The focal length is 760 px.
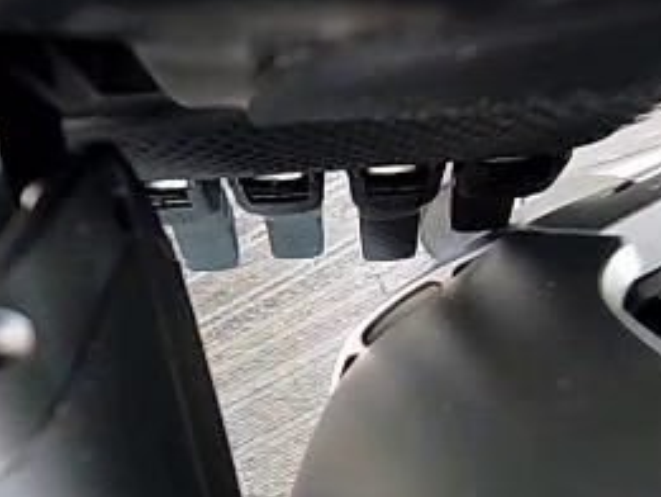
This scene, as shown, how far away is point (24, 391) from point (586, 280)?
0.258 ft

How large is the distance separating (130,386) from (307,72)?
0.089ft

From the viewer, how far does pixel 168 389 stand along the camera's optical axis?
63mm

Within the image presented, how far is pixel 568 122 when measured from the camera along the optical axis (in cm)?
8.3

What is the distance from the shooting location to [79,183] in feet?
0.191

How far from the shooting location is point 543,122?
0.084 metres

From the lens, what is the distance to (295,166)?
3.90 inches

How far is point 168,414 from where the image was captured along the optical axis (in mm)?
62

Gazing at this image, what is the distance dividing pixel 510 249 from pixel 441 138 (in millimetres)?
44

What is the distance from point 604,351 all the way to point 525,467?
0.062 feet

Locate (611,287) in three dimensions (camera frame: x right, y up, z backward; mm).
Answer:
(38, -6, -104)

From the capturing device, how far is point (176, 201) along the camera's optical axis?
12.2 centimetres

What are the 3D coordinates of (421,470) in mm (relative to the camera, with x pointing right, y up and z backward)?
(9, -23, -77)

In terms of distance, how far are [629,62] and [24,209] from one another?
45 mm

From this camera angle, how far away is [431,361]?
0.098m

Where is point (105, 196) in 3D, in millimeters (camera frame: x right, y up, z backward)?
(-18, 4, -60)

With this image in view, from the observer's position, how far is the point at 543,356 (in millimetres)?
87
